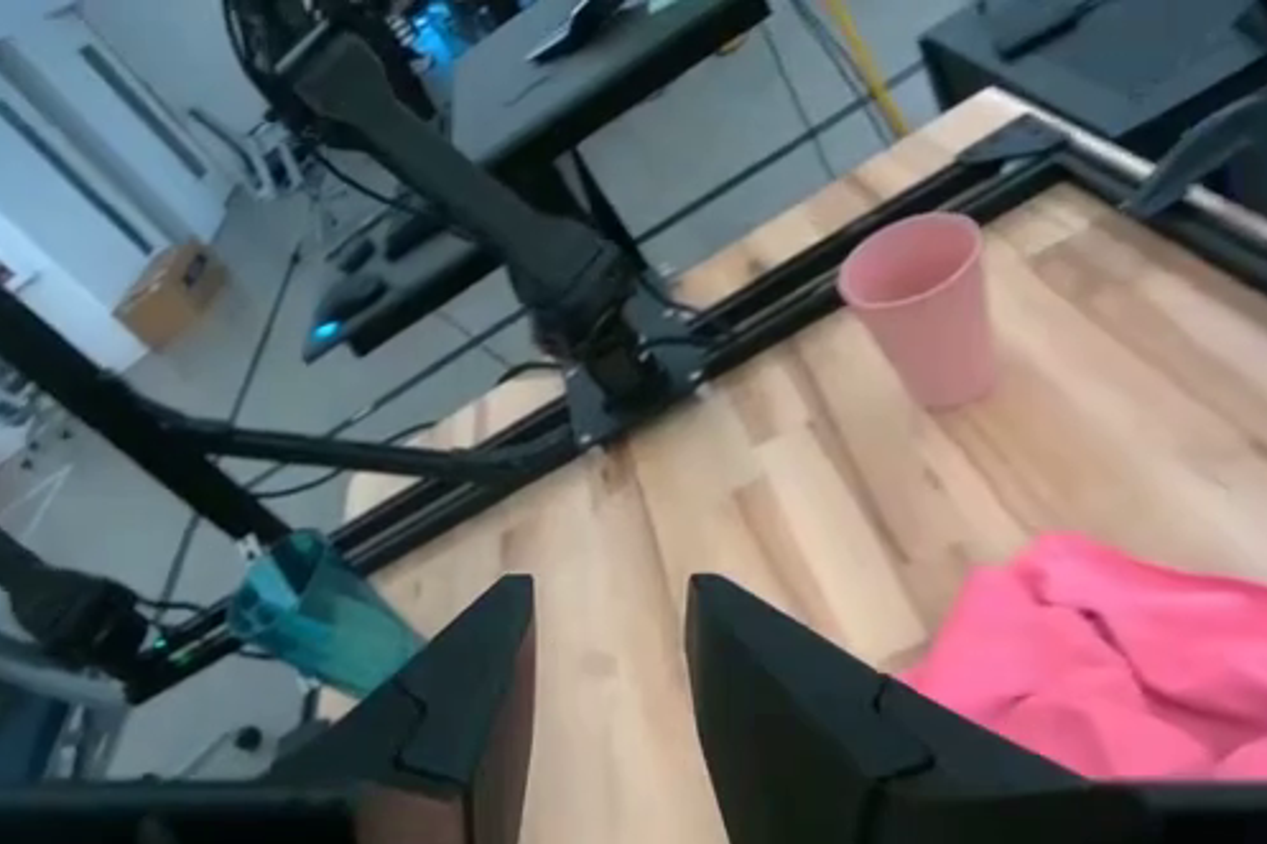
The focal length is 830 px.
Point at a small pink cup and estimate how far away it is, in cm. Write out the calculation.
Pixel: (934, 327)
Endpoints: (906, 220), (926, 406)
Span in the image = sqrt((926 - 906)^2 + (406 - 220)^2) = 187 px
True span ≈ 12.1 cm
Depth = focal length * true span / span in the image = 830 * 12.1 / 187 = 53.7 cm
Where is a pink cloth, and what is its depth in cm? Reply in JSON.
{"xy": [1158, 674], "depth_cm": 36.5}
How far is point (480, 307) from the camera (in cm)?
294.8
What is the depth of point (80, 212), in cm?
493.2
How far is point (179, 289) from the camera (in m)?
4.793
